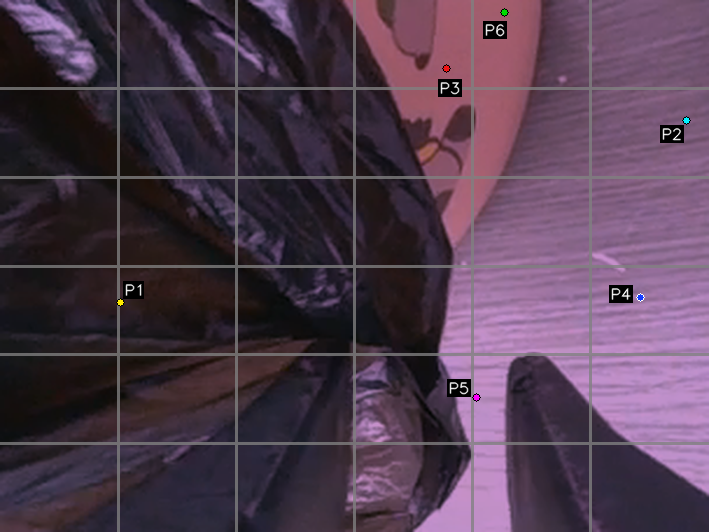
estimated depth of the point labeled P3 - 22 cm.
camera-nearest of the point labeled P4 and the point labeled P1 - The point labeled P1.
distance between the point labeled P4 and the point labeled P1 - 17 cm.
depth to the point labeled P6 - 24 cm.
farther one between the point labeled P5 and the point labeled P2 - The point labeled P5.
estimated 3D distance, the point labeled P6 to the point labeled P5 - 12 cm.
